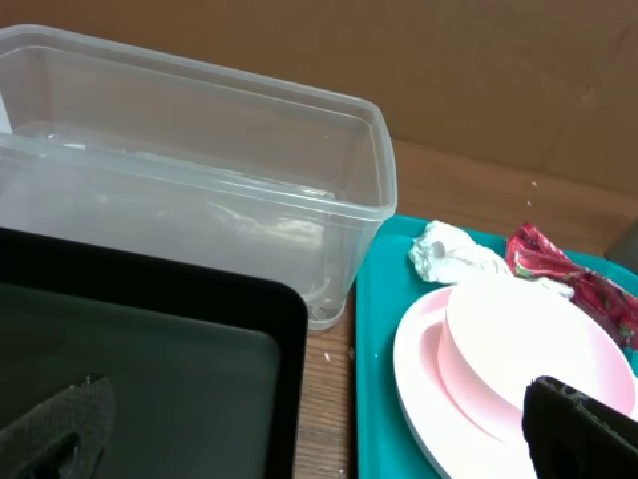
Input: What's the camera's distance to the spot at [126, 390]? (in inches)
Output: 9.4
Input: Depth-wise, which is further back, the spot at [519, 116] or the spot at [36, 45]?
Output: spot at [519, 116]
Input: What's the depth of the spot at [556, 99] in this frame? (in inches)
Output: 22.0
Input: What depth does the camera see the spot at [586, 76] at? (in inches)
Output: 21.2
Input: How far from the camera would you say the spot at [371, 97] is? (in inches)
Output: 22.7
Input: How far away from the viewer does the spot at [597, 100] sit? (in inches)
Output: 21.9
